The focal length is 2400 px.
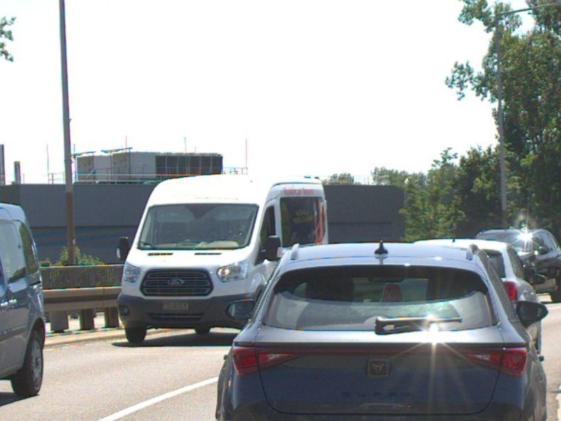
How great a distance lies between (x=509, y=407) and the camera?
1151 centimetres

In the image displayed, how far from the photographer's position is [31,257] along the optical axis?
837 inches

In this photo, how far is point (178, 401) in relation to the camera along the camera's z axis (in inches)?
841

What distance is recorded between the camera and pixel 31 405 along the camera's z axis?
20.9m

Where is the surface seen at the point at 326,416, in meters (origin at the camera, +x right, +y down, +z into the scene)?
(0.22, 0.98, 11.43)

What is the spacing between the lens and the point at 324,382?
37.9ft

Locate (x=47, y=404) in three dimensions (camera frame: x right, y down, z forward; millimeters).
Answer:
(-2030, 1680, 20837)

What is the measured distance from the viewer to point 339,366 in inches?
454

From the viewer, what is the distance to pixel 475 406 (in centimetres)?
1150

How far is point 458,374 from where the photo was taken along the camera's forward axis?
1152 centimetres

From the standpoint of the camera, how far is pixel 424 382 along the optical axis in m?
11.4

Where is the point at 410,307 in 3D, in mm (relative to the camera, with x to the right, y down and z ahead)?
(634, 469, 11692)
